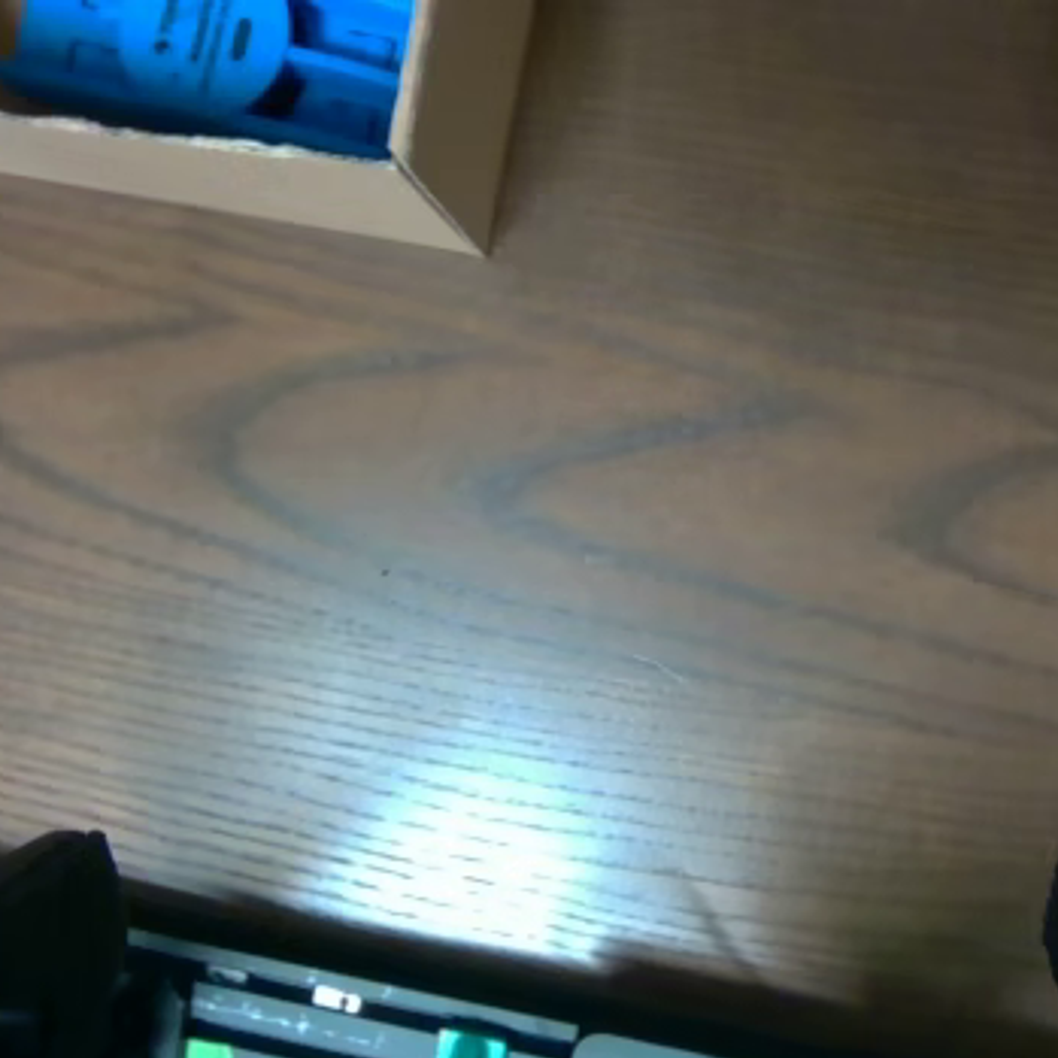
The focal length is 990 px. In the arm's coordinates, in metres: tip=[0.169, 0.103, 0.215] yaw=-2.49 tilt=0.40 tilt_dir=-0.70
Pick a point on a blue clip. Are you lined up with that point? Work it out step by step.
Blue clip: at (259, 71)
Going straight down, the gripper lands at: (644, 625)
Offset right in the picture ~ -0.116 m
Offset up in the picture ~ 0.169 m
Picture right, in the arm's axes = (cos(yaw), sin(yaw)) = (cos(-2.49), sin(-2.49)) = (-0.795, -0.606)
Picture up, in the arm's axes = (-sin(yaw), cos(yaw)) = (0.606, -0.795)
Move = offset right * picture right + offset up * picture up = -0.116 * (-0.795, -0.606) + 0.169 * (0.606, -0.795) = (0.195, -0.064) m
Target = tip + move = (0.169, 0.103) + (0.195, -0.064) = (0.364, 0.039) m
Length of the move = sqrt(0.195**2 + (-0.064)**2) = 0.205 m
Lined up (within 0.02 m)? 0.205 >= 0.02, so no
